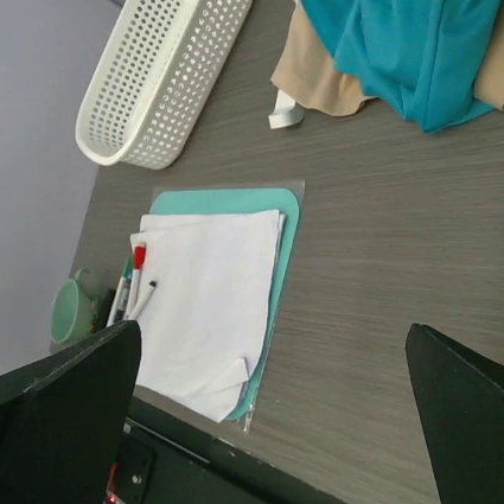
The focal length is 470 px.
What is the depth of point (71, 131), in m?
0.85
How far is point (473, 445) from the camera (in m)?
0.10
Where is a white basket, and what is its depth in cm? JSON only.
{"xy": [189, 49], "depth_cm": 58.5}
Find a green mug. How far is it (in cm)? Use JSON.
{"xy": [76, 304], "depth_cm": 67.6}
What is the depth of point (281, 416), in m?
0.44
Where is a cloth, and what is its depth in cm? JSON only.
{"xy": [305, 74], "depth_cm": 50.0}
